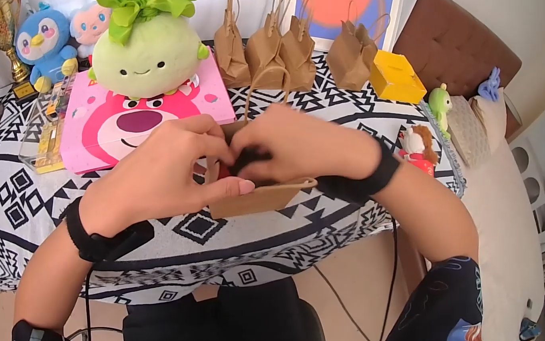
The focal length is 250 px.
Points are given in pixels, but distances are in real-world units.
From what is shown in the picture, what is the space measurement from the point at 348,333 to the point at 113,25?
1.343m

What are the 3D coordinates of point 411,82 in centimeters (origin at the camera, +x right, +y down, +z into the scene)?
(45.4, -27.3, 66.5)

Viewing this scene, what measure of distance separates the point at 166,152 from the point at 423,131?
0.543m

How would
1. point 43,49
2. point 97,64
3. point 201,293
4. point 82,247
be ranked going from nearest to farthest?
point 82,247
point 97,64
point 43,49
point 201,293

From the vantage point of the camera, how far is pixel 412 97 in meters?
0.673

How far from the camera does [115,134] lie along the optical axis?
0.332 meters

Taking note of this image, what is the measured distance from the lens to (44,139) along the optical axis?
0.337 meters

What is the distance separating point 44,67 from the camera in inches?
13.99

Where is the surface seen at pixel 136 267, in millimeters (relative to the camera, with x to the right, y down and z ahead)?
(-206, 153, 319)

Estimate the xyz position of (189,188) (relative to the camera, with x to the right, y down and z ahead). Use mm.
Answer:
(-77, 17, 219)

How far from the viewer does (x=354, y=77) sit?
566 millimetres

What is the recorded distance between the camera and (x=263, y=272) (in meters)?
0.509

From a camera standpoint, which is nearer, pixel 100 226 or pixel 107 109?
pixel 100 226

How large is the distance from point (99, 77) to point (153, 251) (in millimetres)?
286

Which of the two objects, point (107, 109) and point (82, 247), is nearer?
point (82, 247)

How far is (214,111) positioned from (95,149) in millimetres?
212

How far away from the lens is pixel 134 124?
350 mm

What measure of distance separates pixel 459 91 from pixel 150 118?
59.62 inches

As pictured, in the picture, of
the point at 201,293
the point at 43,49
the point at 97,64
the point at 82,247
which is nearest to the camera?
the point at 82,247

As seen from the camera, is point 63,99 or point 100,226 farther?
point 63,99

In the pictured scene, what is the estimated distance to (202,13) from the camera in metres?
0.508

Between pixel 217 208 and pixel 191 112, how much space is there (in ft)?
0.548

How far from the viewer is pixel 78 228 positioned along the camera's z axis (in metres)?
0.162
